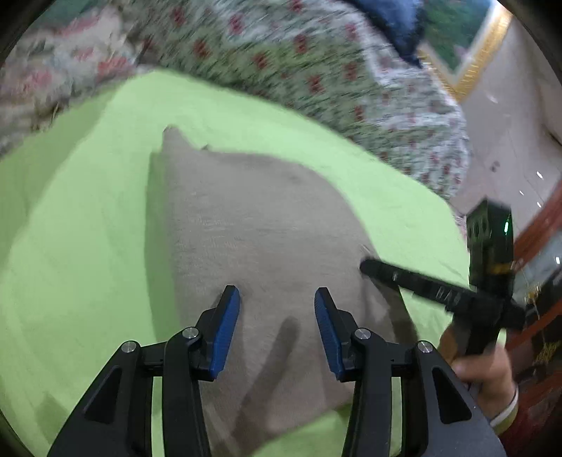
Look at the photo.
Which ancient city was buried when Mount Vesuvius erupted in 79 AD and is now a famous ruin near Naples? Pompeii
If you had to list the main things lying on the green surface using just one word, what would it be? Fabrics
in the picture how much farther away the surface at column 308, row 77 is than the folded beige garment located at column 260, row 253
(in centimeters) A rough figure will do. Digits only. 25
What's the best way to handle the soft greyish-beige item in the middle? Grip it gently by its edges and lift slowly so it doesn't stretch or snag.
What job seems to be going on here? Handling or folding a garment
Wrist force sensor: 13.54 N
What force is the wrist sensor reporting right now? 13.54 N
